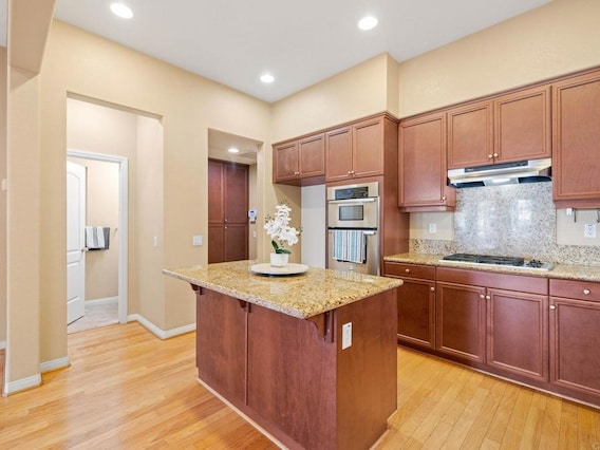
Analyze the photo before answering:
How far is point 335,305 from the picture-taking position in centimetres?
136

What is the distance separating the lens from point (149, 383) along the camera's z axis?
240 cm

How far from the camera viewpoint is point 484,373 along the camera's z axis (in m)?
2.64

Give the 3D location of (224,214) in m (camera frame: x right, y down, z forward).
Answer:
(-1.52, -0.20, 5.84)

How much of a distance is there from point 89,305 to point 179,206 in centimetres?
257

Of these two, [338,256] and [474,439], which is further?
[338,256]

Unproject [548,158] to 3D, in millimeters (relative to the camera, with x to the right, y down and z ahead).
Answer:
(2056, -548, 2550)

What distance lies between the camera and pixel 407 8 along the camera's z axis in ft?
8.45

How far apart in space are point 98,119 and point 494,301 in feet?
15.3

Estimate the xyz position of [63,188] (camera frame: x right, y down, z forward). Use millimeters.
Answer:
(-2164, -334, 2614)

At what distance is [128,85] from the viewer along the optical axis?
9.92ft

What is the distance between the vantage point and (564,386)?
225cm

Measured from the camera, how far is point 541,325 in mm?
2337

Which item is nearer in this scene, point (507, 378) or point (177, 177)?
point (507, 378)

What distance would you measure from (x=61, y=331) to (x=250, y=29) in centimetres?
332

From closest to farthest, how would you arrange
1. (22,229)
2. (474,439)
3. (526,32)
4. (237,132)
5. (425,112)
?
(474,439) → (22,229) → (526,32) → (425,112) → (237,132)

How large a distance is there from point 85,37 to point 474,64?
375 cm

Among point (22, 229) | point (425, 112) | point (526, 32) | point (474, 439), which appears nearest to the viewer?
point (474, 439)

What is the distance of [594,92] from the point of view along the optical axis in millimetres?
2387

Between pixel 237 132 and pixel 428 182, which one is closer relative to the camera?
pixel 428 182

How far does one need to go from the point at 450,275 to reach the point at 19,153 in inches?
147

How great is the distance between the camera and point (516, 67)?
2.73m

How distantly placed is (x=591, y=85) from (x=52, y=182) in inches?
178
